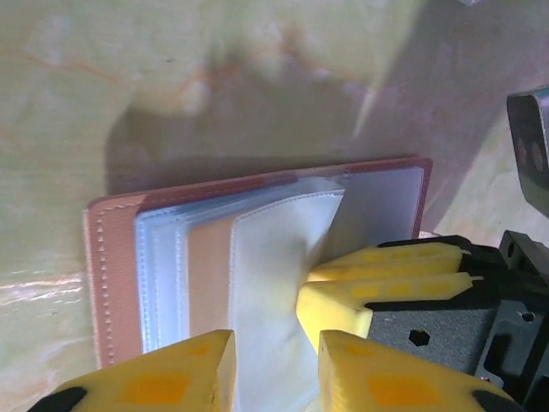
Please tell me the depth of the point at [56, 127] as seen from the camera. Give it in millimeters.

101mm, roughly.

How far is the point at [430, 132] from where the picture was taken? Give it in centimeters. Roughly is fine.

20cm, roughly.

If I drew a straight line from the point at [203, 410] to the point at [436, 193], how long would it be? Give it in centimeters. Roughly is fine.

Roughly 19cm.

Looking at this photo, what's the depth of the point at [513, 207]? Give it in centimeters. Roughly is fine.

The depth is 28cm.

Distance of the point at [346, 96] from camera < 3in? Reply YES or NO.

NO

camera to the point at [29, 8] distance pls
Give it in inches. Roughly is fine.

Estimated at 4in.

